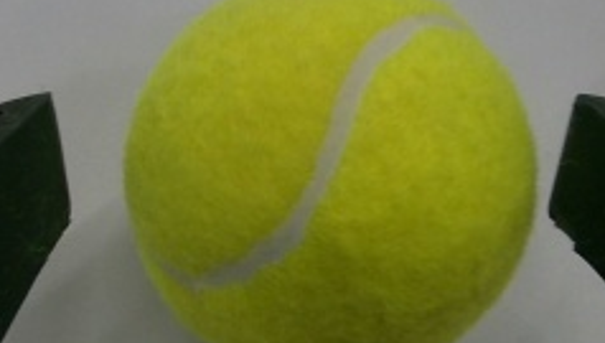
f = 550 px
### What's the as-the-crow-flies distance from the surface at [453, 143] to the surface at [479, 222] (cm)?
About 1.0 cm

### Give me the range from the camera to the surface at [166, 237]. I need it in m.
About 0.072 m

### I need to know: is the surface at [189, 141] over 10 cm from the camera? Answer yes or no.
No

